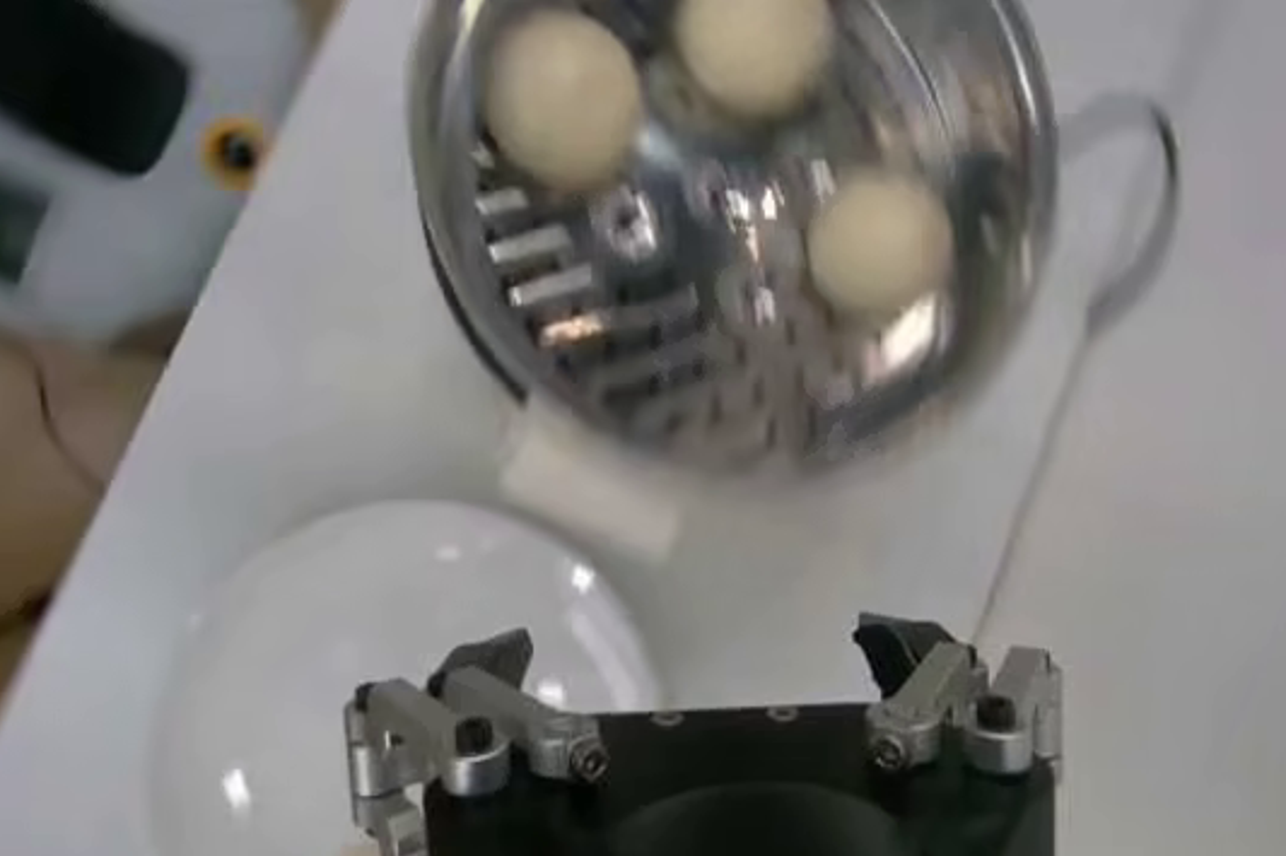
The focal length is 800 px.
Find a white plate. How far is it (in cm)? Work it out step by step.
Position in the image: (399, 582)
Edge pixels: (152, 792), (585, 561)
Size in pixels = √((585 - 152)² + (792 - 561)²) = 491 px
Real size ≈ 29.2 cm
Depth = focal length × real size / size in pixels = 800 × 29.2 / 491 = 47.6 cm
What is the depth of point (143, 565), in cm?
47.6
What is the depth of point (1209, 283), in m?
0.633
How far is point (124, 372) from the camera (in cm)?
112.7
